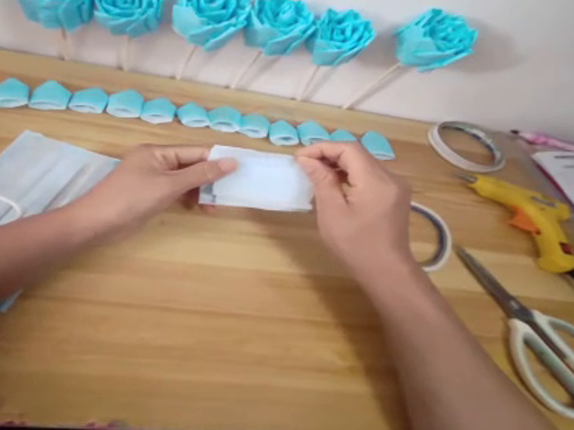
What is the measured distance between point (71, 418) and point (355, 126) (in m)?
0.417

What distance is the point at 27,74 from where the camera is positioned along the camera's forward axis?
0.353 metres

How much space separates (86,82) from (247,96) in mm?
175

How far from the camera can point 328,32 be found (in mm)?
354

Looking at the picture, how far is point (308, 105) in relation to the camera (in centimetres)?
48.8

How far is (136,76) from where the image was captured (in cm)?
41.3

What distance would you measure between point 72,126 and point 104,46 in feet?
0.426

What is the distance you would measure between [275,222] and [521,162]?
0.342m

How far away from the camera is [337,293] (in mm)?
369

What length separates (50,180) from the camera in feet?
1.047

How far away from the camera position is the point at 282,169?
0.317 metres

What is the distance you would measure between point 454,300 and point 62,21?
46.0 cm

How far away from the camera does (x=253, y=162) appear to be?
0.313 metres

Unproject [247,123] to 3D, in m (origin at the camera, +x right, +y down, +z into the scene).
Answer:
(-0.039, -0.122, 0.419)

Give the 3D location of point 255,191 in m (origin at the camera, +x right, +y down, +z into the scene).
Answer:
(-0.024, -0.024, 0.319)

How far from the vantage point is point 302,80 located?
450 mm

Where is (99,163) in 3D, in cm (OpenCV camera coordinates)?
(-16.0, -5.7, 34.2)

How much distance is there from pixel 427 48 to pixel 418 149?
17.2 centimetres
